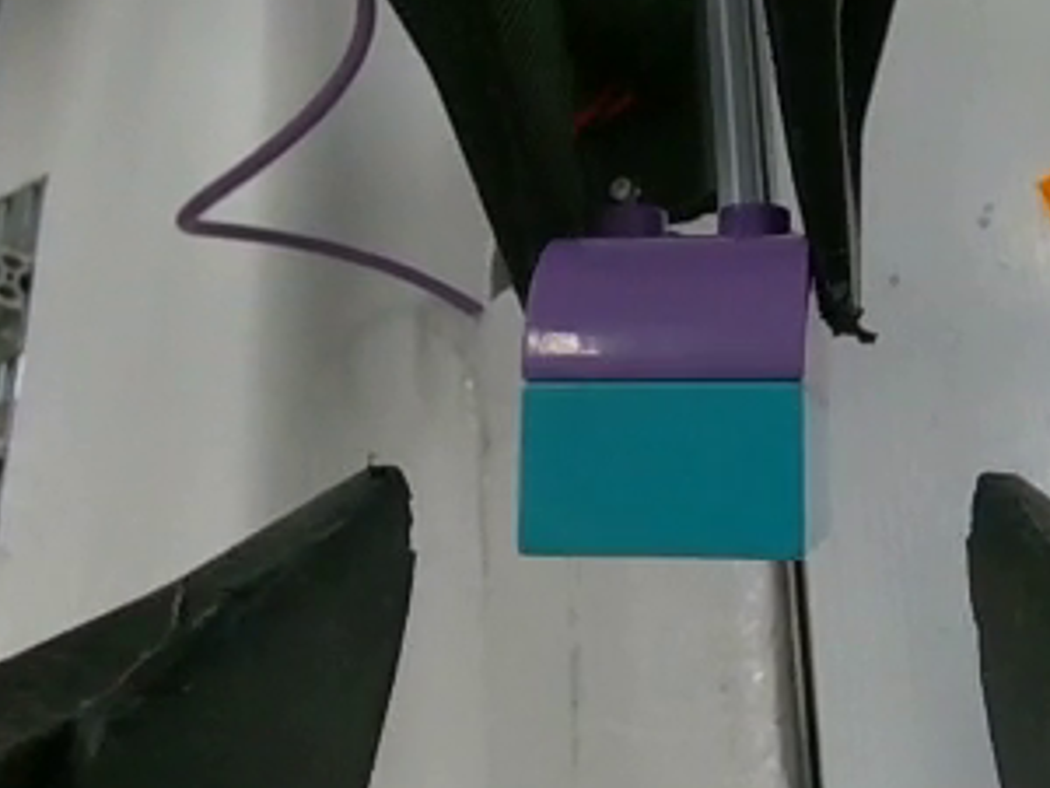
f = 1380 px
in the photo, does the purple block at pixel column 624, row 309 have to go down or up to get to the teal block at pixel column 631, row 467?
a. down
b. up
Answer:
a
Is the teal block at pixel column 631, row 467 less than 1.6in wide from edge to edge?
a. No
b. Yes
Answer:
b
